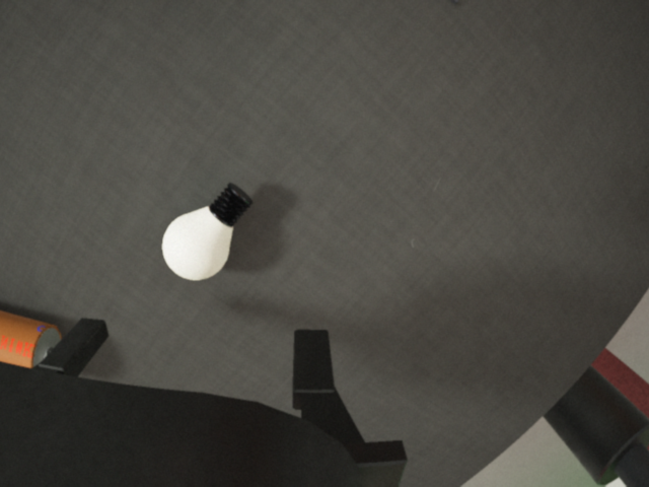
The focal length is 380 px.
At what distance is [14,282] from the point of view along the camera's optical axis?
13.9 cm

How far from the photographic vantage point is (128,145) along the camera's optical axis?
131mm

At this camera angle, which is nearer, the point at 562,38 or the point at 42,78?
the point at 42,78

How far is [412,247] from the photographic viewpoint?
164mm

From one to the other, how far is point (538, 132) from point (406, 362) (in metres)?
0.132

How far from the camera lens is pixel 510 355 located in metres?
0.196

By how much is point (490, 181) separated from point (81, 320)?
0.175 meters

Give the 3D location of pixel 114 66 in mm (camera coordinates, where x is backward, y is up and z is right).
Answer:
(-120, 70, -82)

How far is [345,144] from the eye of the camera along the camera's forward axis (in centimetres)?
14.5

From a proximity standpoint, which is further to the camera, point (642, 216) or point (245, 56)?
point (642, 216)

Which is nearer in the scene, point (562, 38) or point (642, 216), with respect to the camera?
point (562, 38)

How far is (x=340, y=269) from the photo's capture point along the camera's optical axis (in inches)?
6.36

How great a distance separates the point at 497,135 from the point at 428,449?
0.191 meters

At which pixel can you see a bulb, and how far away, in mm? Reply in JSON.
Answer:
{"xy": [205, 235], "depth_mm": 126}

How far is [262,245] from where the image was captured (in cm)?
15.3

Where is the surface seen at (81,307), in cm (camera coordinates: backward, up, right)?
(-14.9, -3.1, -11.3)

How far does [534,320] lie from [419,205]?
0.106 meters

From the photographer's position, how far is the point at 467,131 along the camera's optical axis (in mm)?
151
